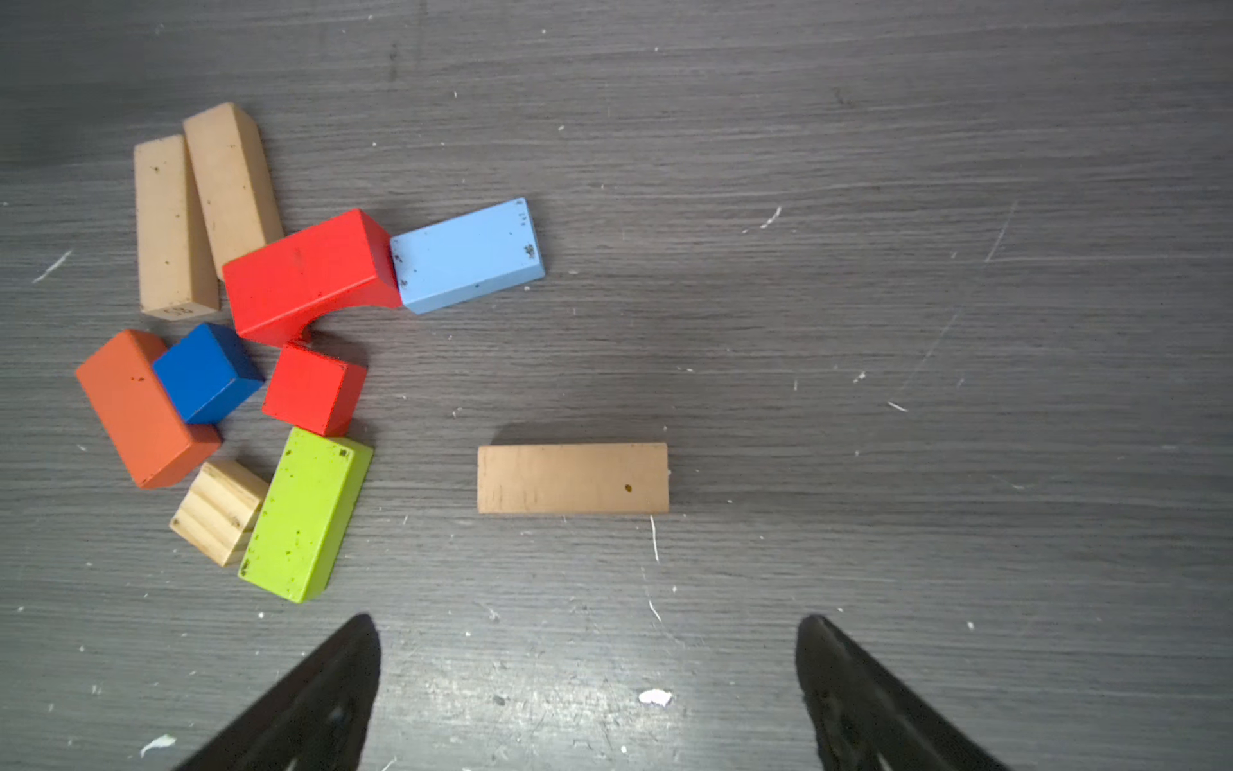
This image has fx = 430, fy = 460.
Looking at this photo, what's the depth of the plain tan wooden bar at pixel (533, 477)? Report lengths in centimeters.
16.8 centimeters
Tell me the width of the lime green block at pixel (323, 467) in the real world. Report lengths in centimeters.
3.4 centimeters
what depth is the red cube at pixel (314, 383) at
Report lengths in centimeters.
18.3 centimeters
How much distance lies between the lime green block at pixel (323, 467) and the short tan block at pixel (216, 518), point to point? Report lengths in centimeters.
5.3 centimeters
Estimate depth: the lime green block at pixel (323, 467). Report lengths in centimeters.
17.9 centimeters
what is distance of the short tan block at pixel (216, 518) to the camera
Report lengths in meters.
0.183 meters
